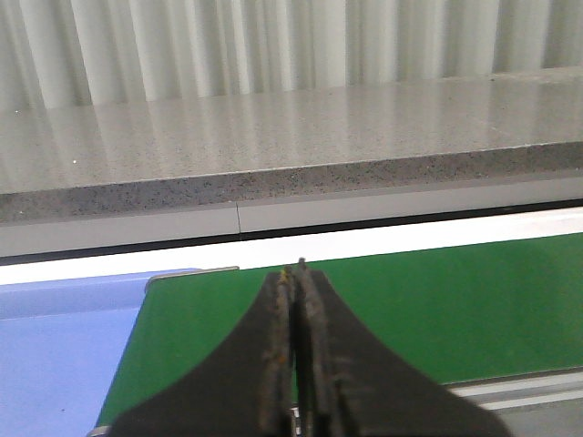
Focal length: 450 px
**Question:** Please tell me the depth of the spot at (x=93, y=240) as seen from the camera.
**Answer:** 572 mm

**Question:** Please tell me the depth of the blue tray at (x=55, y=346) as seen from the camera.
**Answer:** 407 mm

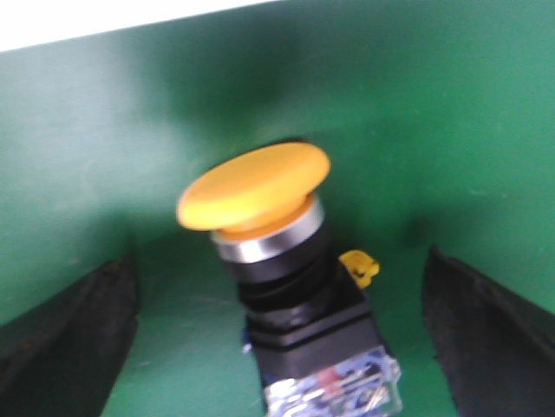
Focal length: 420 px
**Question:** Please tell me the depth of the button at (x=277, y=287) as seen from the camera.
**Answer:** 91 mm

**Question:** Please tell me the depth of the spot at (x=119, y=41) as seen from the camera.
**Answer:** 94 mm

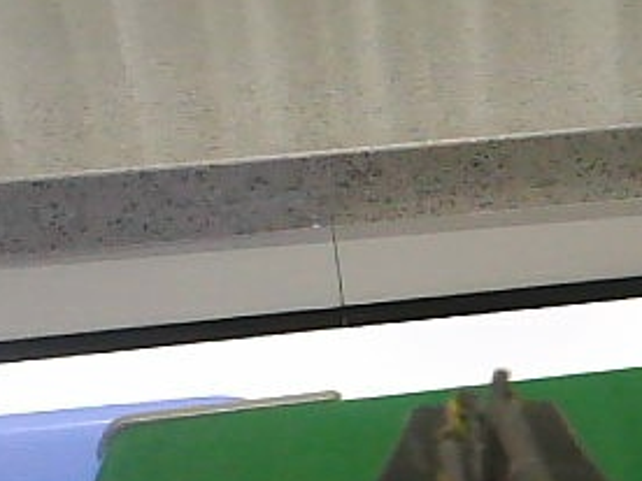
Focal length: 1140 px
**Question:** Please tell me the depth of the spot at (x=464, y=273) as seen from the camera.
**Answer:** 586 mm

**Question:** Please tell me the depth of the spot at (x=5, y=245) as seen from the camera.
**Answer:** 577 mm

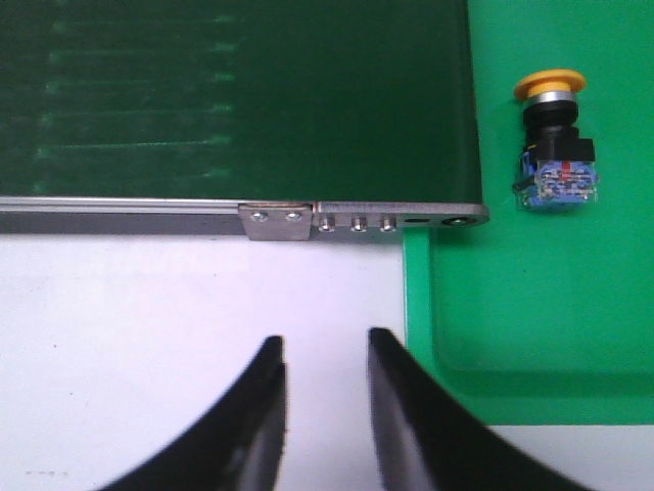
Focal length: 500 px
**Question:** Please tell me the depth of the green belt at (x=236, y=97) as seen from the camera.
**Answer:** 231 mm

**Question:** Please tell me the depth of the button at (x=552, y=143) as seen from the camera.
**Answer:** 281 mm

